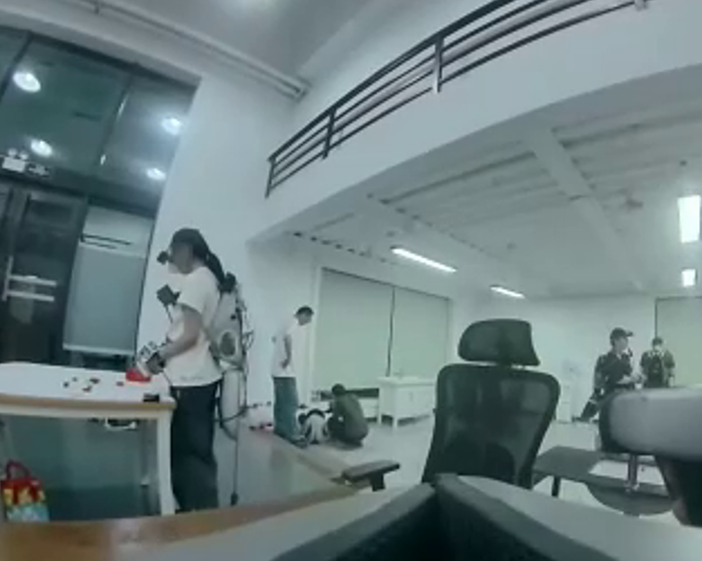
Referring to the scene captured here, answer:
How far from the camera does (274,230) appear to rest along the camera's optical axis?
426.8 centimetres

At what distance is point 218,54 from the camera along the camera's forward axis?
432.3cm

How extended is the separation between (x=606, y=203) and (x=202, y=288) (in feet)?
10.97

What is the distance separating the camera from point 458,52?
92.81 inches

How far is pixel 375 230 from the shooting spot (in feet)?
14.69

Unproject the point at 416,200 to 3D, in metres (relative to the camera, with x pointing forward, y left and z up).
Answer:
(3.519, -0.667, 0.854)

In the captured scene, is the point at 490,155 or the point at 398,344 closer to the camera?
the point at 490,155

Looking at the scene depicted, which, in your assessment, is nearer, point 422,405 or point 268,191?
point 268,191

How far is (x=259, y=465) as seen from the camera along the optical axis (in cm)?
280.4

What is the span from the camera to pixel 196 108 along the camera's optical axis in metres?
4.40

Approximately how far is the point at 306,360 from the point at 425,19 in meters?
4.54

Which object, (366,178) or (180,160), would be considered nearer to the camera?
(366,178)

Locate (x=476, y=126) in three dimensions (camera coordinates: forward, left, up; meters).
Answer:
(1.919, -0.734, 0.971)

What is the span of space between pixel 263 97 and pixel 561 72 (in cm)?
449.1

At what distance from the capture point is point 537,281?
496.8cm

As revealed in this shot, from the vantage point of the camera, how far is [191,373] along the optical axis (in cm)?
158.0

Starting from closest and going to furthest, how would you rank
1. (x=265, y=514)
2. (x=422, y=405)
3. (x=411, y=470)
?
(x=265, y=514) < (x=411, y=470) < (x=422, y=405)

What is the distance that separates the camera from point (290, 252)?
509.4cm

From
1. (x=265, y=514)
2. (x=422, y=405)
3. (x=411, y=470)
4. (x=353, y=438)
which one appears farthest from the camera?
(x=422, y=405)

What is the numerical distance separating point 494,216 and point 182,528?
3723 mm

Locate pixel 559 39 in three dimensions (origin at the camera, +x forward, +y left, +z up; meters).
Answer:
(1.602, -1.170, 1.531)

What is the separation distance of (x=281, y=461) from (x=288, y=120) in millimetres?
4715

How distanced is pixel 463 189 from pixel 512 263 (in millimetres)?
2284
